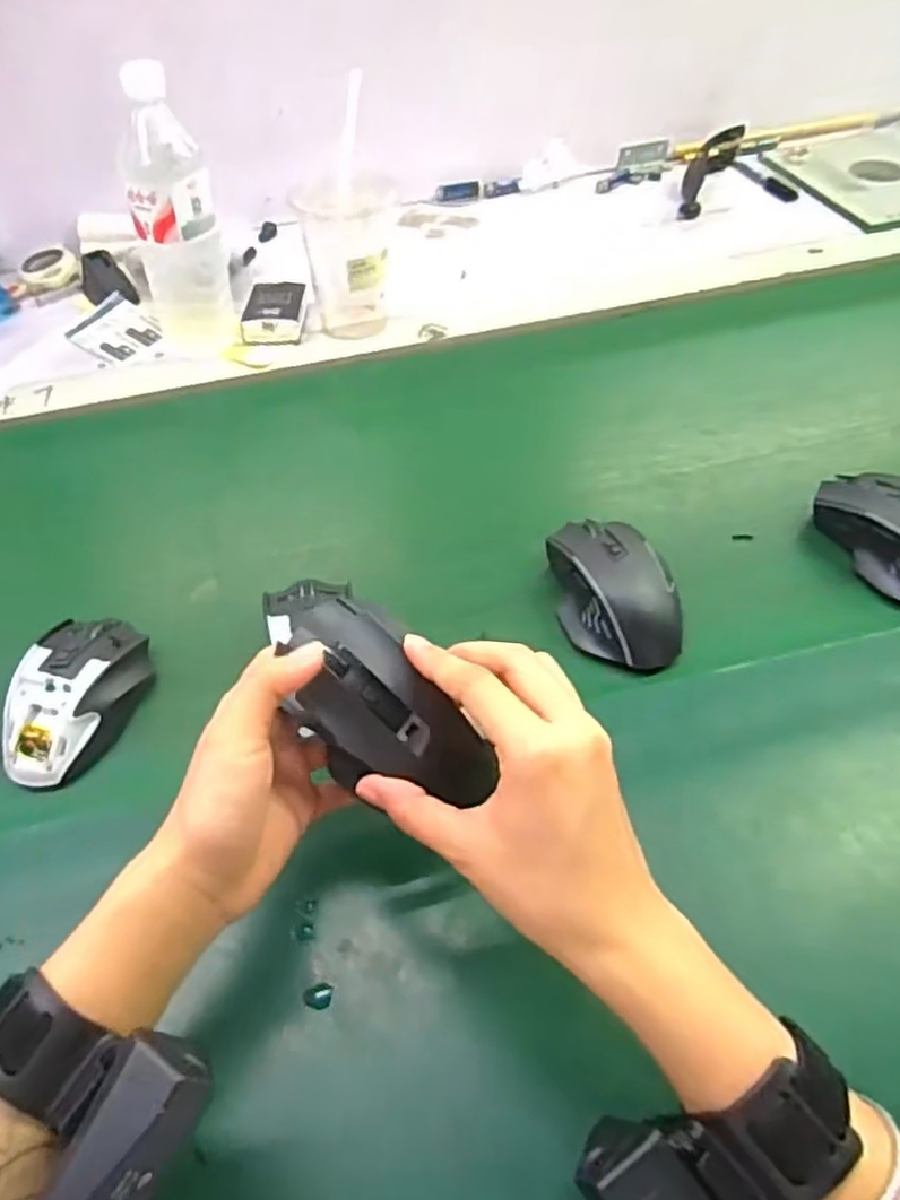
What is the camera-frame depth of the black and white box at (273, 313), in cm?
76.2
